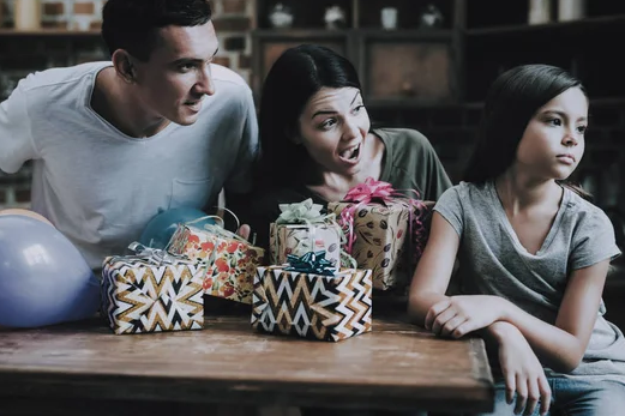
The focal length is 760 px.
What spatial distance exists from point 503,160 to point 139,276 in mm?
754

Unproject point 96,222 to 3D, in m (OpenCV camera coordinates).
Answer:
(-0.55, 0.04, 1.92)

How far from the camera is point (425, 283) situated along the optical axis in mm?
1424

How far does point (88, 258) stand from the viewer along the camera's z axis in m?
1.98

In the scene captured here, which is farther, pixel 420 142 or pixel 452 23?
pixel 452 23

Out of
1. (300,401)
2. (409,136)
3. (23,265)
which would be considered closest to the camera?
(300,401)

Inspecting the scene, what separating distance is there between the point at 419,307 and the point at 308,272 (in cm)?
24

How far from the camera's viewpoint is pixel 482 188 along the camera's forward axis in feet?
5.17

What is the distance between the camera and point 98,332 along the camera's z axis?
1.34 meters

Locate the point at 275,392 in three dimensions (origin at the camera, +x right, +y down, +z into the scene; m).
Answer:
(-0.05, 0.26, 1.07)

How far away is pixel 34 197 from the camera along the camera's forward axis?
2.07 m

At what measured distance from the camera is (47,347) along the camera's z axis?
1.24 metres

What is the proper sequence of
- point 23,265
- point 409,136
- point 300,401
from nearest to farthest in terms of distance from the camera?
point 300,401
point 23,265
point 409,136

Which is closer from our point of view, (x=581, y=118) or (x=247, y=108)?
(x=581, y=118)

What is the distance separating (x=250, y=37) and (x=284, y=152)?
1843mm

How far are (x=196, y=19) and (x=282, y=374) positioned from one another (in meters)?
0.88

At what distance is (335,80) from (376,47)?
1742mm

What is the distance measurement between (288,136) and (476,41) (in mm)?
1900

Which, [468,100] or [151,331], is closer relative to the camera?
[151,331]

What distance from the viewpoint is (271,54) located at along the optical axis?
334 centimetres

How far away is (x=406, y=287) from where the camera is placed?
1535 mm

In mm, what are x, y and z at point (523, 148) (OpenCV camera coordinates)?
(413, -117, 1487)

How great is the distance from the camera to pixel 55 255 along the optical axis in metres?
1.37
